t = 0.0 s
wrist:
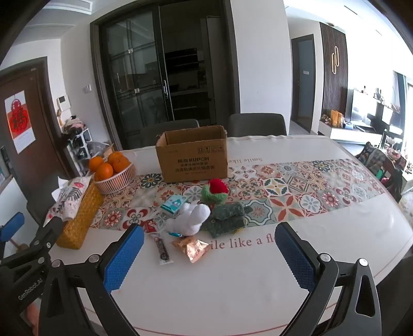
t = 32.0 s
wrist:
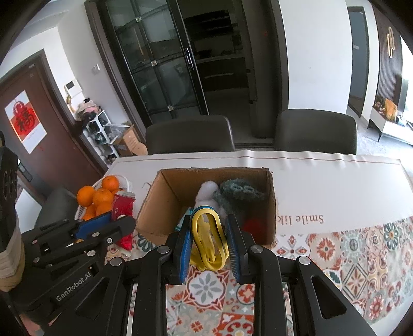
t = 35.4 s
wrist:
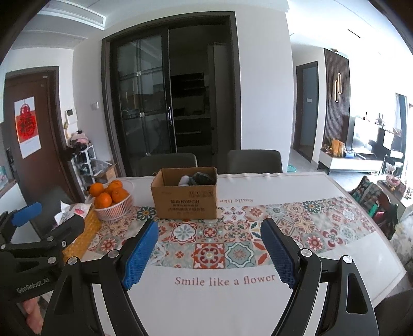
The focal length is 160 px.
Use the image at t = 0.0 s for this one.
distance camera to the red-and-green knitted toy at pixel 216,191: 43.9 cm.
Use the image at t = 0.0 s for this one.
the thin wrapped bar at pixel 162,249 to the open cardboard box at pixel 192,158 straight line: 29.4 cm.
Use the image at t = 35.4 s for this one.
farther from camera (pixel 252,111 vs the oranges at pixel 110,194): Pixel 252,111.
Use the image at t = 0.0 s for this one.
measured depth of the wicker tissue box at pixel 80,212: 38.4 cm.
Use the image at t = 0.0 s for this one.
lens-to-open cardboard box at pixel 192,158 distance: 51.3 cm.
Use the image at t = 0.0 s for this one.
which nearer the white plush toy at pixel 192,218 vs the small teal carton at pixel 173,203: The white plush toy.
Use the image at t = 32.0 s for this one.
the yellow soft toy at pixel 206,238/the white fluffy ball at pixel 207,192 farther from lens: The white fluffy ball.
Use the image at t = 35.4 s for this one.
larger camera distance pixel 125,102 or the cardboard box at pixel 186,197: Pixel 125,102.
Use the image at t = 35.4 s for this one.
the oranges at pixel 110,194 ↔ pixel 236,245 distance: 55.7 cm.
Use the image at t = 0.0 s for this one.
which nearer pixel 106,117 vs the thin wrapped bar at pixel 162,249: The thin wrapped bar at pixel 162,249.
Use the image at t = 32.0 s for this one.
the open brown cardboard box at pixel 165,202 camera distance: 35.9 cm.
